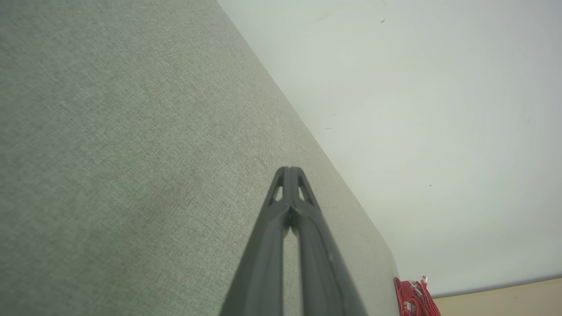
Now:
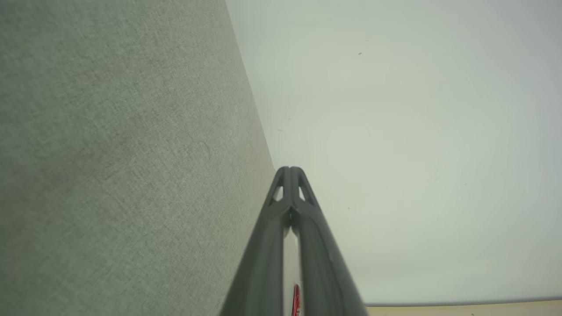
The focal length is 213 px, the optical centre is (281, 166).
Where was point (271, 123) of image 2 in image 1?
[317, 124]
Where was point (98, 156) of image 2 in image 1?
[177, 189]
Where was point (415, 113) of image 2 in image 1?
[474, 50]
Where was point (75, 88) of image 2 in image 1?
[147, 142]
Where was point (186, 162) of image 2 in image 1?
[247, 177]
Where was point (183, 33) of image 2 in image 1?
[212, 73]
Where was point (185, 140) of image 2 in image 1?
[240, 159]
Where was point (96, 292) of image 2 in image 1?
[204, 299]
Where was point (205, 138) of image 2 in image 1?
[257, 153]
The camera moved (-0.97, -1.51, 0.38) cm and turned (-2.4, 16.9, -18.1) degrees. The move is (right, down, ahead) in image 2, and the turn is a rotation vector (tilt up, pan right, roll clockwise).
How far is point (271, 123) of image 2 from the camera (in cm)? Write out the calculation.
Same point in image 1: (317, 124)
Lens distortion: small
With the camera's turn undone = (317, 124) rotated by (2.4, -16.9, 18.1) degrees = (267, 119)
Shift in x = 267 − 271 = -4 px, too small to triangulate
Depth by eye ≈ 64.7 cm
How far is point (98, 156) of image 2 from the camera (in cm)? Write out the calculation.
Same point in image 1: (177, 189)
Lens distortion: too large to triangulate
Depth by eye ≈ 12.5 cm
